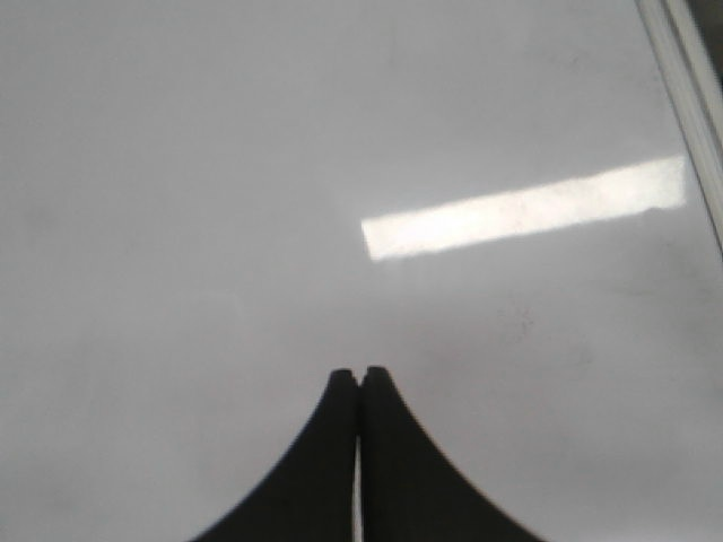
> camera to the surface at [408, 107] distance pls
Give it in cm. No need to be exact.
~30 cm.
> Judge whether the surface at [133, 216] lies more than 10 cm away from the camera. Answer yes or no.
Yes.
> What is the depth value of the surface at [38, 28]? Give it in cm. No need to be exact.
~38 cm.
